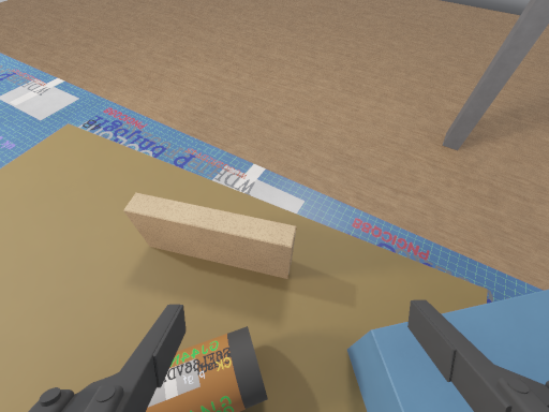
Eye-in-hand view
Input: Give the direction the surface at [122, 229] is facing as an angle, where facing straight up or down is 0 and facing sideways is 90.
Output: approx. 0°
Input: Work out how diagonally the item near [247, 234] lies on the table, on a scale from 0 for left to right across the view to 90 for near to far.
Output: approx. 14°
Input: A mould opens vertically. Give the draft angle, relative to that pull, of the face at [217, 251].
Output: approx. 0°
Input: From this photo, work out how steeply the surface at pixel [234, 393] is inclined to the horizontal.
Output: approx. 38°
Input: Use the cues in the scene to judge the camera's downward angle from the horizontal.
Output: approx. 53°
